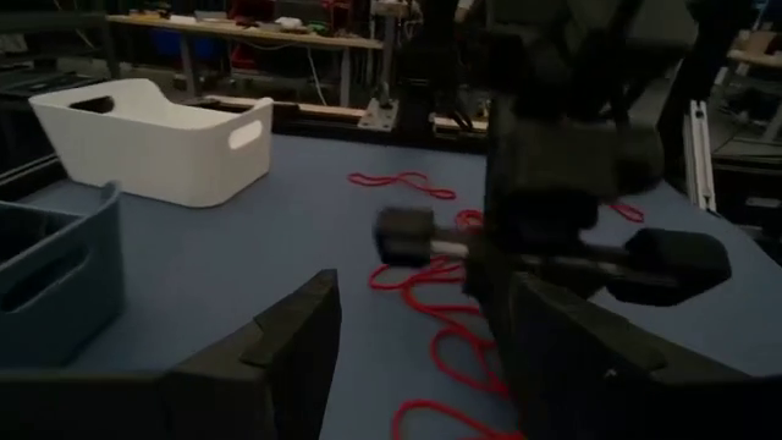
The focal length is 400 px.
How far left or right of the fingertips is the grey basket at (61, 252)? Use a full sentence. Answer: The left-right offset of the grey basket at (61, 252) with respect to the end effector is 0.174 m to the left.
Is the gripper currently to the right of the white basket at (183, 153), so that it must move left? Yes or no? Answer: Yes.
Distance from the jaw tips to the grey basket at (61, 252) along the approach axis? Use a full sentence. Answer: In the pointing direction, the distance still to close between the jaws and the grey basket at (61, 252) is 0.079 m.
How far is the white basket at (183, 153) beyond where the jaws currently end, along the gripper axis? Use a full sentence. Answer: The forward offset of the white basket at (183, 153) from the gripper's fingertips along the tool axis is 0.247 m.
